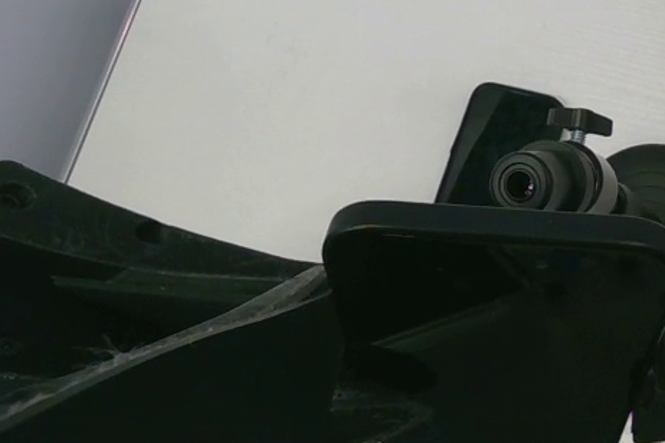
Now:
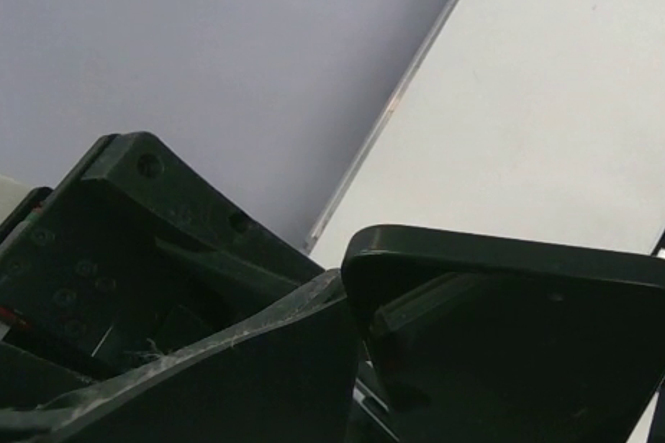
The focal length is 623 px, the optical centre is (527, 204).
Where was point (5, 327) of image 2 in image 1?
moved
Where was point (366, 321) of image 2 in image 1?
on the gripper
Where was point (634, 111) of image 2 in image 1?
out of view
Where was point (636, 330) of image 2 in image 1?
moved
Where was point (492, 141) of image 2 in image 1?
[256, 48]
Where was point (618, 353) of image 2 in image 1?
moved
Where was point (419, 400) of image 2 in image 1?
moved
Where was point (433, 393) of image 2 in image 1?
moved
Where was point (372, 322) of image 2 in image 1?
on the gripper
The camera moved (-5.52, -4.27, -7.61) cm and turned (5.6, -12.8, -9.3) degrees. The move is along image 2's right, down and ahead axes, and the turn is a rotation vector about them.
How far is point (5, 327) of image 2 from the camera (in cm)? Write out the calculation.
Same point in image 1: it moved, so can't triangulate
Depth by eye ≈ 15.8 cm
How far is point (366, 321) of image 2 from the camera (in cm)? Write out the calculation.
Same point in image 1: it moves with the camera, so can't triangulate
Depth by eye ≈ 12.8 cm
